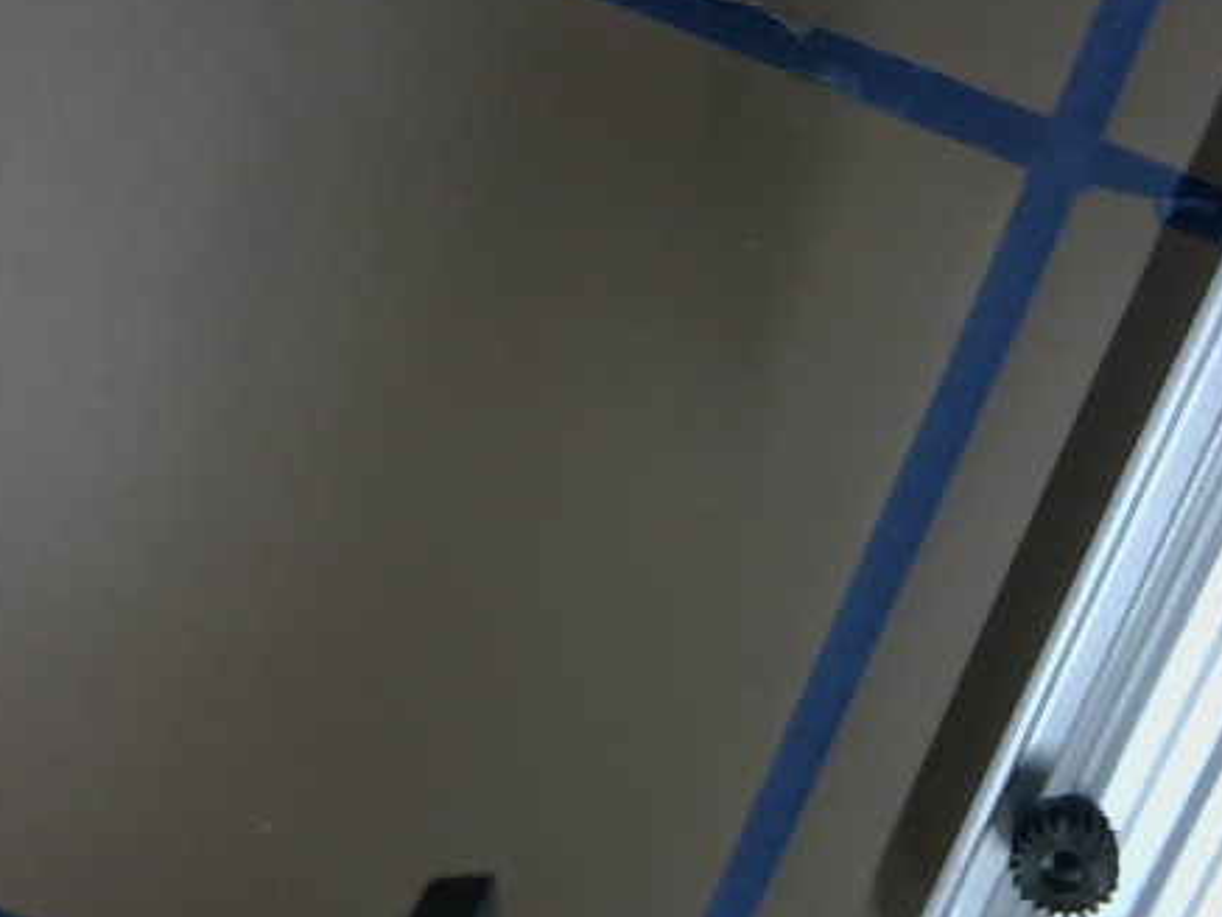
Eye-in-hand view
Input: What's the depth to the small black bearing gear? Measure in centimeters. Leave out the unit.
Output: 25
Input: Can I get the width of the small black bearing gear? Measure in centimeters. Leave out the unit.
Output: 2
